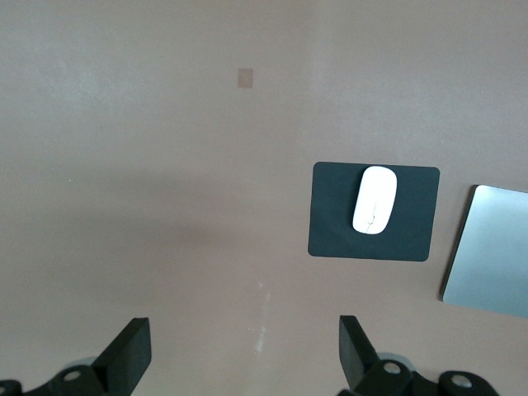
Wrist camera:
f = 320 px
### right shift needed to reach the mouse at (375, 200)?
yes

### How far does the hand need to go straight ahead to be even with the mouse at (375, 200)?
0.359 m

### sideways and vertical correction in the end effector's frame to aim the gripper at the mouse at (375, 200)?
right by 0.187 m, up by 0.032 m

